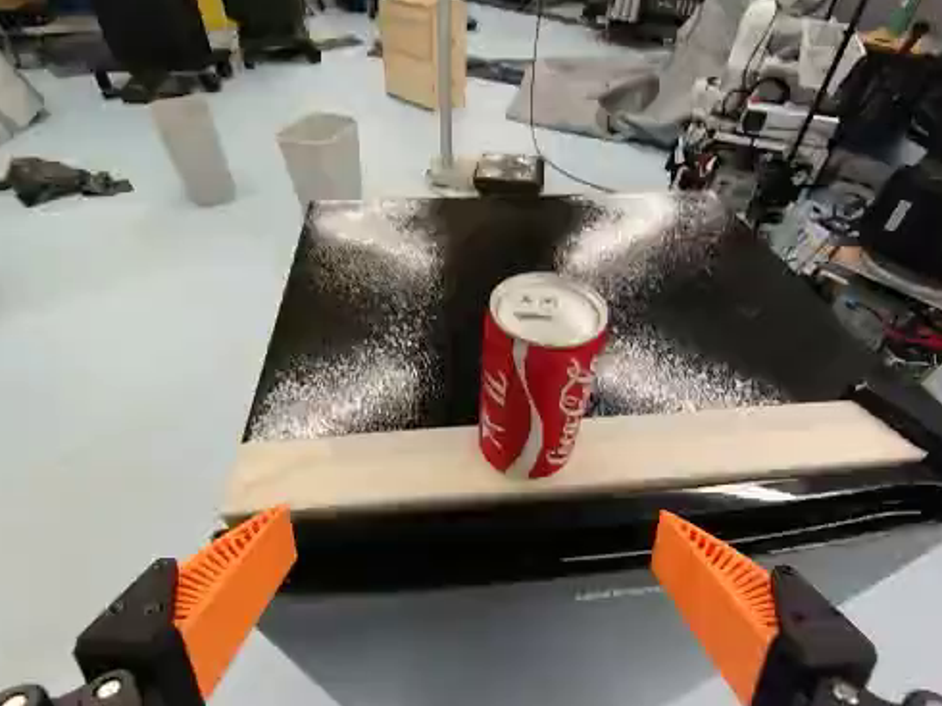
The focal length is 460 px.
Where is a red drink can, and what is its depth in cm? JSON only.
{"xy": [546, 322], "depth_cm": 21.1}
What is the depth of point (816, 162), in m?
1.83
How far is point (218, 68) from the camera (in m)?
3.58
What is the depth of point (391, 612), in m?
0.28
